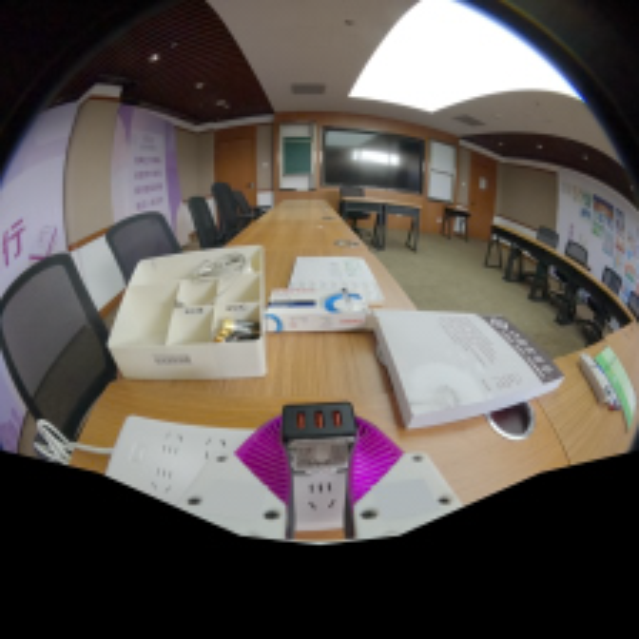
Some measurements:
point <158, 198>-point <343, 129> closer to camera = point <158, 198>
point <223, 138> or point <500, 380> in front = point <500, 380>
point <161, 352> distance to camera = 25 centimetres
depth at point <161, 415> = 22 centimetres
